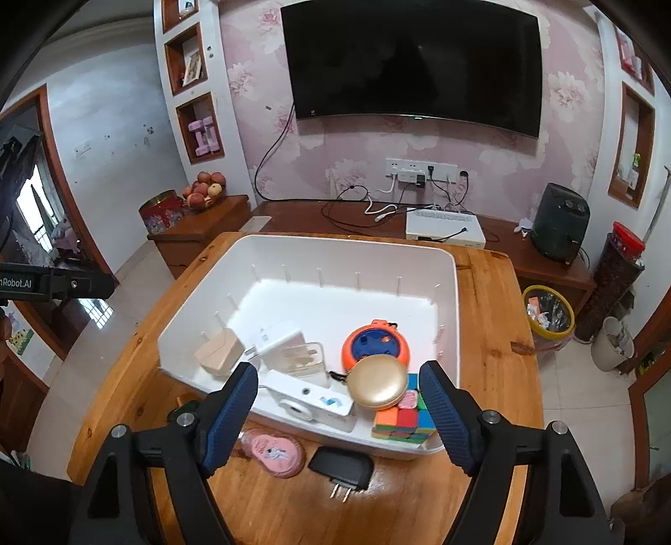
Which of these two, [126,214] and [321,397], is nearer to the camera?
[321,397]

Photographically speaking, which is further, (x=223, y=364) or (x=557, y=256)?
(x=557, y=256)

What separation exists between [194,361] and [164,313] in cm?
17.3

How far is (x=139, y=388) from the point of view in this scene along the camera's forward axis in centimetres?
28.5

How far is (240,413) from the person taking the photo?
0.276 feet

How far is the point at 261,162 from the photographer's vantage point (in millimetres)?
1202

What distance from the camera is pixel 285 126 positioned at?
102.7 centimetres

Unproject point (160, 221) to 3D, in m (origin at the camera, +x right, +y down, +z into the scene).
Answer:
(-0.888, -0.372, 1.023)

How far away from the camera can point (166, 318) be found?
0.384 m

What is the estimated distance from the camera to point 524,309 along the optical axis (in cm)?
32.6

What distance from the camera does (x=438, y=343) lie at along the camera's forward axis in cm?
28.9

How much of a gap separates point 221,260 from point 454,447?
348 mm

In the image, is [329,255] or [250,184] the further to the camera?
[250,184]

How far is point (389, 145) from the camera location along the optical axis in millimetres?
987

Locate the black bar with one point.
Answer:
(55, 284)

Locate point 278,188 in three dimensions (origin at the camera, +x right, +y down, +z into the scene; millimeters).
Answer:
(-335, -591, 1305)

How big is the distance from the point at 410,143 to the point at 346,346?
3.370ft

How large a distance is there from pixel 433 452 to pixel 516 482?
14.5 centimetres
